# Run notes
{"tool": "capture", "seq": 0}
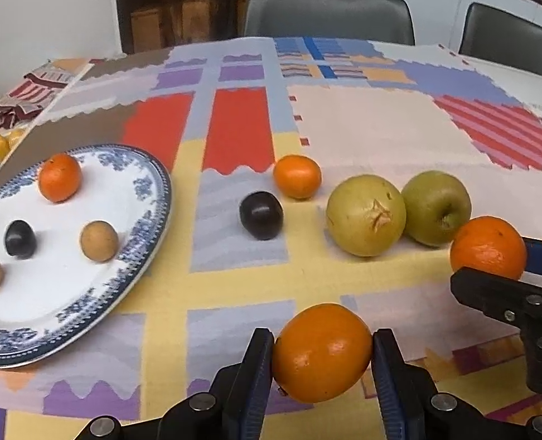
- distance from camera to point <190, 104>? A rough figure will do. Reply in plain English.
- Approximately 377 mm.
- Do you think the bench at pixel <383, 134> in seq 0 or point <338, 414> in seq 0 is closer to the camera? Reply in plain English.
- Pretty sure it's point <338, 414> in seq 0.
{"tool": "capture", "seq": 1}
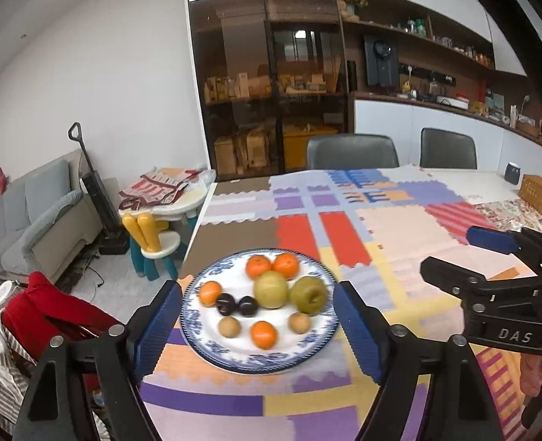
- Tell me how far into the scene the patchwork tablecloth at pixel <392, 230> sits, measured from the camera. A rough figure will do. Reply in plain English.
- Approximately 429 mm.
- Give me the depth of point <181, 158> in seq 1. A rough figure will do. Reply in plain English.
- Roughly 1592 mm from the viewpoint.
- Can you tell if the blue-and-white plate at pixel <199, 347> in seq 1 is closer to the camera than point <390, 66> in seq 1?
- Yes
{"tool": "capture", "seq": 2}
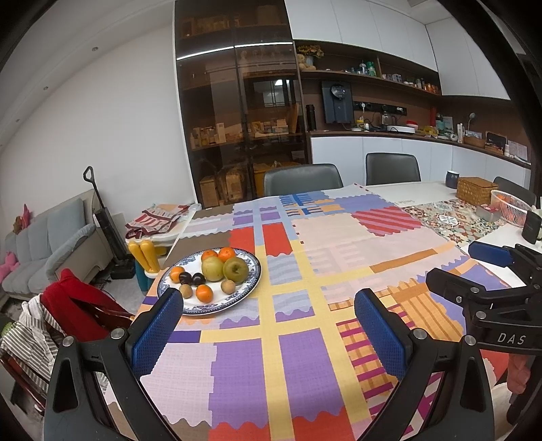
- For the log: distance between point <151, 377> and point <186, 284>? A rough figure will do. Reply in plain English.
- Around 191 mm, point to point.
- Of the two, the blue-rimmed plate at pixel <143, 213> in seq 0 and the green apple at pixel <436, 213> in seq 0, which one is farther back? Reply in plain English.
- That would be the blue-rimmed plate.
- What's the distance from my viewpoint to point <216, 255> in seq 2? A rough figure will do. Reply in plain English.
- Estimated at 451 mm.
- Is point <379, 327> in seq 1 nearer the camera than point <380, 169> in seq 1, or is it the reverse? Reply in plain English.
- The closer one is point <379, 327> in seq 1.
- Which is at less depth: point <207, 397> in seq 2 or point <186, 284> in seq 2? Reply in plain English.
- Point <207, 397> in seq 2, it seems.
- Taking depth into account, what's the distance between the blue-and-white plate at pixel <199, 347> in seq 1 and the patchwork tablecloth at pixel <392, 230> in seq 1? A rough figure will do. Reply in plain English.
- The distance is about 406 mm.
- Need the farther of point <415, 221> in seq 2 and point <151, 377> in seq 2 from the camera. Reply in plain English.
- The more distant is point <415, 221> in seq 2.
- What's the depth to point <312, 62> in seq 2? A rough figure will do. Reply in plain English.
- Looks like 1237 mm.
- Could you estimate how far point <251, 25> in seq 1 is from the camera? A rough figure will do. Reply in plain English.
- Point <251, 25> in seq 1 sits about 958 mm away.
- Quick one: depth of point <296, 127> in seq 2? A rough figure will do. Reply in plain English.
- That's 1335 mm.
